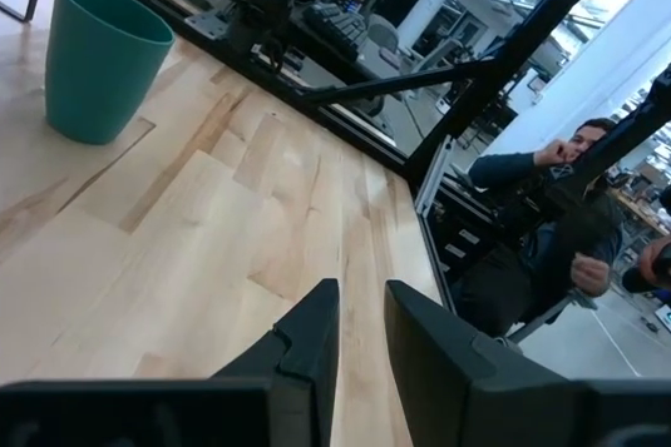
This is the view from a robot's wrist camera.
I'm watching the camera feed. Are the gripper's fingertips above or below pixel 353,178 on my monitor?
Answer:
In the image, the gripper's fingertips are below pixel 353,178.
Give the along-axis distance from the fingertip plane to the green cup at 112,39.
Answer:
Estimated 194 mm.
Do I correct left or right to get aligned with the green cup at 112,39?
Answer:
Left, as far as I can tell.
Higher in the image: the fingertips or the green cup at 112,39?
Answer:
In the image, the green cup at 112,39 appears higher than the fingertips.
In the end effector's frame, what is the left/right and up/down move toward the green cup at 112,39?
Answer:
It's 152 mm left and 81 mm up in the gripper's frame.
